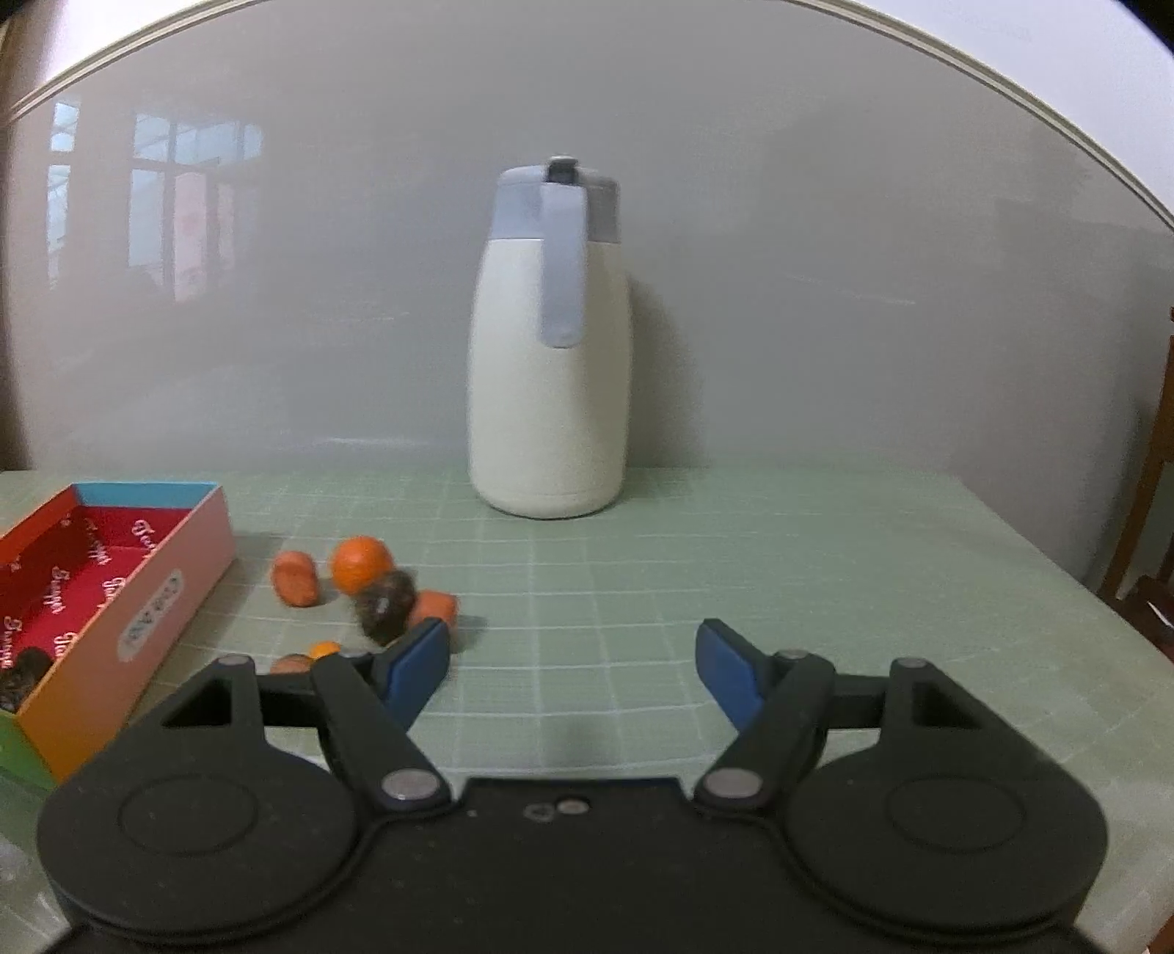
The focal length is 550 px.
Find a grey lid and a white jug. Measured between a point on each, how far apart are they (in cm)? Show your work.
Grey lid: pixel (519, 187), depth ≈ 33.3 cm
White jug: pixel (552, 316), depth ≈ 31.4 cm
Difference in the image plane ≈ 11.0 cm
Depth difference = 33.3 - 31.4 = 1.9 cm
Distance = sqrt(difference in the image plane^2 + depth difference^2) = sqrt(11.0^2 + 1.9^2) = 11.2 cm
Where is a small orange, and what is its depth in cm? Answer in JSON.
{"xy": [360, 561], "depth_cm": 29.8}
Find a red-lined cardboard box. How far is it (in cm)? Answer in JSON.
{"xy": [108, 571], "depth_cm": 29.8}
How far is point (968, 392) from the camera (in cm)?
53.1
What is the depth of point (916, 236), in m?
0.46
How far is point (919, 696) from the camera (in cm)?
7.5
